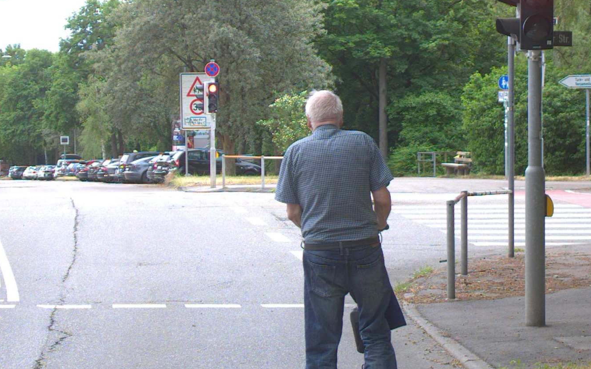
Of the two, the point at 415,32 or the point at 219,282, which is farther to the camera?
the point at 415,32

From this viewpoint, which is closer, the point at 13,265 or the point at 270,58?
the point at 13,265

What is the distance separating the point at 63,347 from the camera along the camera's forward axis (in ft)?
38.6

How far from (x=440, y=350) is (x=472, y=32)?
169ft

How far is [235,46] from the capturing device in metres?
51.0

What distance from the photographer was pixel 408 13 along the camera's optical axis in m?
64.0

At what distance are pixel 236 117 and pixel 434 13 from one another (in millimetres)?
11852

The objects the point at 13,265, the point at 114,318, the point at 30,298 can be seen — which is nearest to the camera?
the point at 114,318

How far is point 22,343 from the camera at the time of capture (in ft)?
38.7

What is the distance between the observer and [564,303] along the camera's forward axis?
14294 mm

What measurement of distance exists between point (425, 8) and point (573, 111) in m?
18.6

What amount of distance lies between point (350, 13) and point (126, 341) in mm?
49171

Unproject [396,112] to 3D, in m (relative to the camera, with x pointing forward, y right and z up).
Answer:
(62.65, 4.16, 2.96)

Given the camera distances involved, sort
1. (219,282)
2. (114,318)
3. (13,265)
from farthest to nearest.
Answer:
1. (13,265)
2. (219,282)
3. (114,318)

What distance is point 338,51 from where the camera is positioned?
6107 cm

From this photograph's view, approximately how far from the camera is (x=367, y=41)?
60.5 metres

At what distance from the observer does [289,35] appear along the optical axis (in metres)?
52.0

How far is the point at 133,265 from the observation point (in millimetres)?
18548

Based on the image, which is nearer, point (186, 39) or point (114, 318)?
point (114, 318)

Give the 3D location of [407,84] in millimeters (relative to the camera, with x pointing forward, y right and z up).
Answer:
(62449, 4599, 4115)

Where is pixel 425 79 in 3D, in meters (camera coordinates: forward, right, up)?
(61.49, 5.26, 4.24)

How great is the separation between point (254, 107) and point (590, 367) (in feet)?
141

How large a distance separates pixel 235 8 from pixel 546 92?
12088 mm
